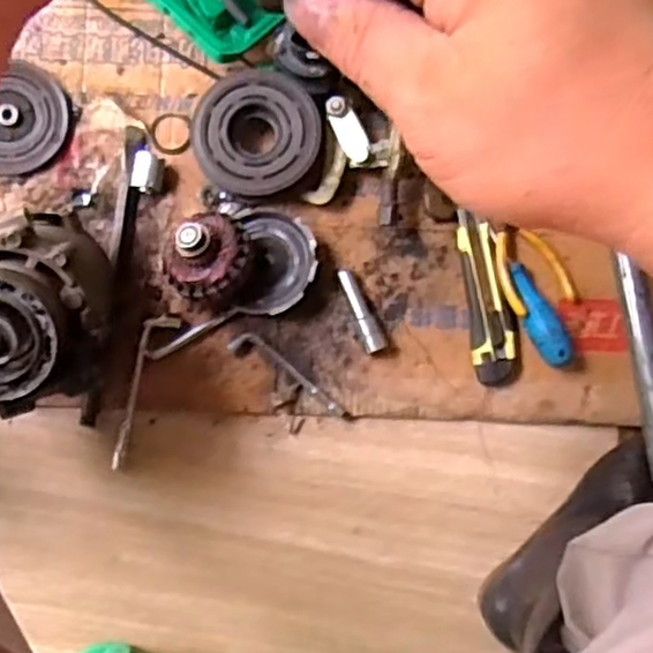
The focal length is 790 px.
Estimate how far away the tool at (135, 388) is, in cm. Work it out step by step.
Opposite edges: (176, 316), (111, 469)
Real size across the view: about 14.7 cm
Apparent size = sqrt((176 - 111)^2 + (469 - 316)^2) = 166 px
Depth = focal length * real size / apparent size = 790 * 14.7 / 166 = 70.0 cm
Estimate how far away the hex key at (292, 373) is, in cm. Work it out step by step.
Opposite edges: (230, 341), (353, 416)
Real size across the view: about 12.9 cm
Apparent size = sqrt((353 - 230)^2 + (416 - 341)^2) = 144 px
Depth = focal length * real size / apparent size = 790 * 12.9 / 144 = 70.8 cm
